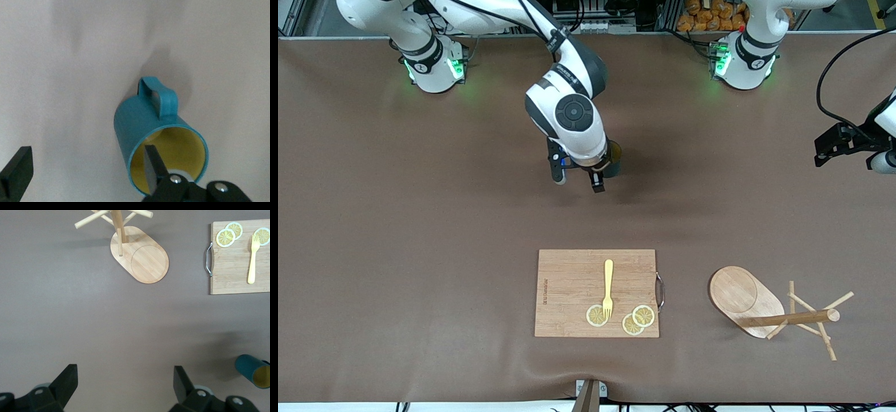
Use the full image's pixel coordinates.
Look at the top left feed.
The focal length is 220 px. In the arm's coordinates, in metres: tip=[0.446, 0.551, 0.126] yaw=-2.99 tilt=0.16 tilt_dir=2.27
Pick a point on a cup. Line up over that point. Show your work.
Cup: pixel (158, 141)
Where the gripper would land: (85, 92)
Error right in the image ~ 0.089 m
Error up in the image ~ -0.060 m
Image right, in the arm's axes = (cos(yaw), sin(yaw)) = (cos(-2.99), sin(-2.99)) = (-0.989, -0.151)
Image up, in the arm's axes = (-sin(yaw), cos(yaw)) = (0.151, -0.989)
Move = error right * image right + error up * image up = 0.089 * (-0.989, -0.151) + (-0.060) * (0.151, -0.989) = (-0.097, 0.046) m
Goal = tip + move = (0.446, 0.551) + (-0.097, 0.046) = (0.349, 0.597) m
Length of the move = sqrt((-0.097)**2 + 0.046**2) = 0.107 m
Lined up already (within 0.02 m)? 0.107 >= 0.02, so no
